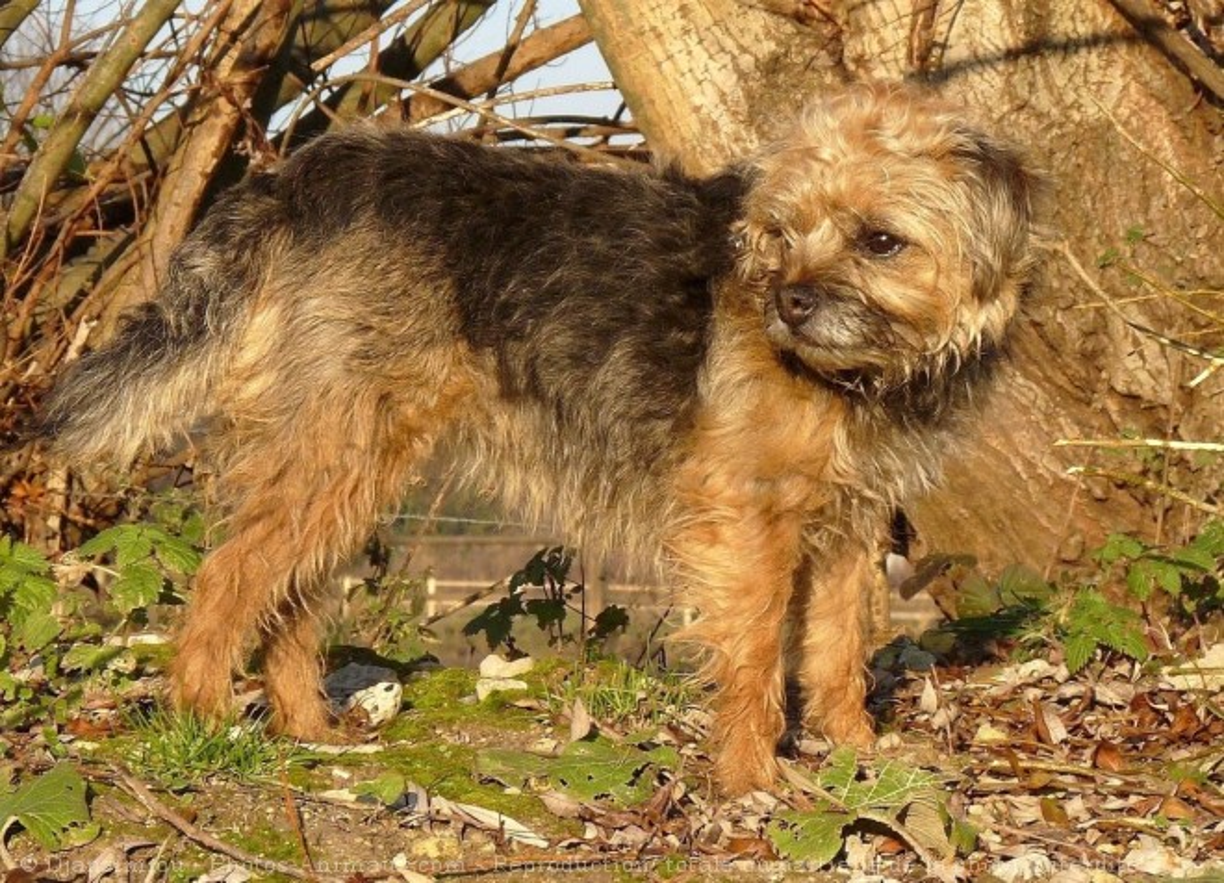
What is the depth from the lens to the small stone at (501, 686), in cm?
545.3
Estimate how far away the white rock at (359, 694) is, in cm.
528.9
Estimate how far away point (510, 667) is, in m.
5.680
